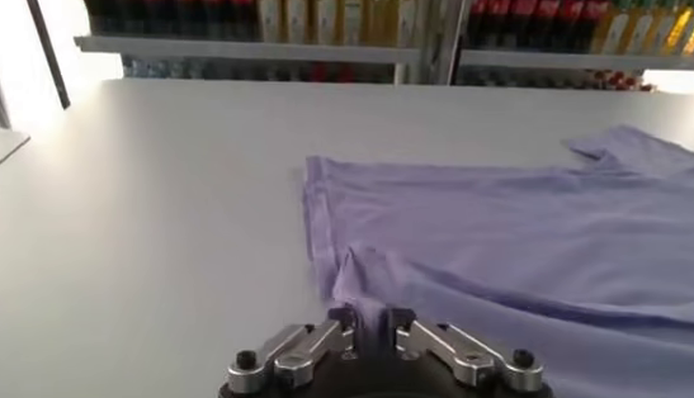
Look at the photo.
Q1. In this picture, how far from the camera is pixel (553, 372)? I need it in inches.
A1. 10.4in

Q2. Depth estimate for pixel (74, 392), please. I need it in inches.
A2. 9.1in

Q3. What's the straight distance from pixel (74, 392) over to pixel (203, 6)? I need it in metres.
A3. 1.045m

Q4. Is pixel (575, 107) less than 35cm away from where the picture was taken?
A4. no

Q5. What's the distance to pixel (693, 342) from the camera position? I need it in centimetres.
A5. 28.2cm

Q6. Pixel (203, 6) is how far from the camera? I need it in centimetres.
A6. 106.5cm

